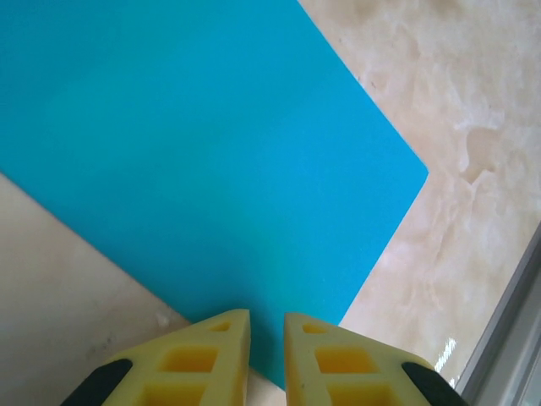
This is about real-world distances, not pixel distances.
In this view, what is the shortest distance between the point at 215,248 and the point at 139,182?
1.06 inches

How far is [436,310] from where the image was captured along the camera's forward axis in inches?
5.84

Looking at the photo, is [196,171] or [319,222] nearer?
[196,171]

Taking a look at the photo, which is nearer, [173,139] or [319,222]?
[173,139]

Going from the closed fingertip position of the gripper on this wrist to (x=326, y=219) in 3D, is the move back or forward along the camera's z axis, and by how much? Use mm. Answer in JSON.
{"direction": "forward", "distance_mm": 21}

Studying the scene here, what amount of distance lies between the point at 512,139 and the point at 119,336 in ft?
0.752

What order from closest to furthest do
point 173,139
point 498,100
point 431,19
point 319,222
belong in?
point 173,139 → point 319,222 → point 431,19 → point 498,100

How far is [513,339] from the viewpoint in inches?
7.45

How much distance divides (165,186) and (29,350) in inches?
1.81

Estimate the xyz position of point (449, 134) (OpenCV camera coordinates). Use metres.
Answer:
(0.089, -0.034, 0.159)

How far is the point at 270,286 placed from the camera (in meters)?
0.102

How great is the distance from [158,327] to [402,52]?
5.61 inches

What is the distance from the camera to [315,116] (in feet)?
0.374

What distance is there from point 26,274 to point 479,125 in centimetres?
20.4

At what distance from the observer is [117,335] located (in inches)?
3.10

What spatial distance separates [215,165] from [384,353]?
0.062 metres

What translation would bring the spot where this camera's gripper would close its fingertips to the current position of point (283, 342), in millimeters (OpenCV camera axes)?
(5, 8, 9)

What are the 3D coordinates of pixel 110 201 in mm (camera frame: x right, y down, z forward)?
(-37, -1, 79)

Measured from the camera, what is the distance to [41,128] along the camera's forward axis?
0.072 metres

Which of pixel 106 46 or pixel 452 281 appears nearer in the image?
pixel 106 46

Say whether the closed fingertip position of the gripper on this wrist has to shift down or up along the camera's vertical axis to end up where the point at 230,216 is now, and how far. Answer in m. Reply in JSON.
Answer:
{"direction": "up", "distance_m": 0.031}

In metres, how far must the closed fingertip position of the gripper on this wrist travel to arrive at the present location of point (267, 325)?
0.007

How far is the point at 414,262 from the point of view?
14.1 cm

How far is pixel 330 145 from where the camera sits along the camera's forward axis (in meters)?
0.117

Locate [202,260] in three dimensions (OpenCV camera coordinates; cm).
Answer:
(-1.7, 1.5, 9.0)

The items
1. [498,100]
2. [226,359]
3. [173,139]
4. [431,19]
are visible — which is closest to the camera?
[226,359]

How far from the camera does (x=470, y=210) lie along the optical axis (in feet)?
0.548
